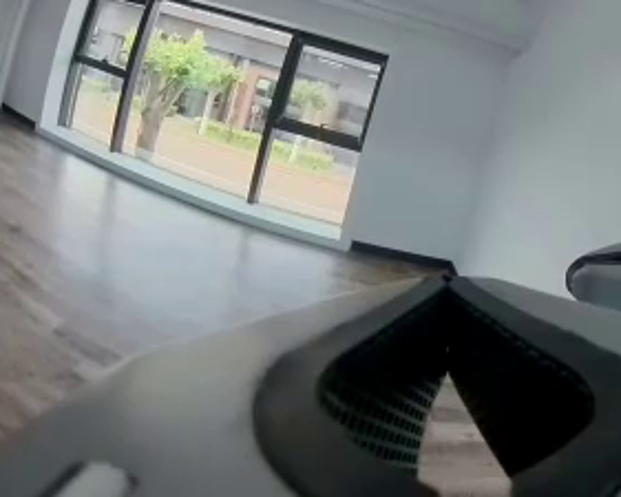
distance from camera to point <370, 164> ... 270.8 centimetres.
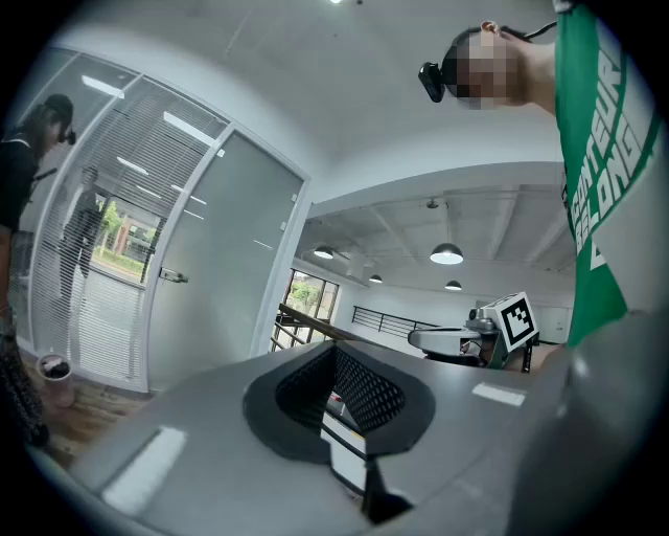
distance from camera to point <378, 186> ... 124.9 centimetres.
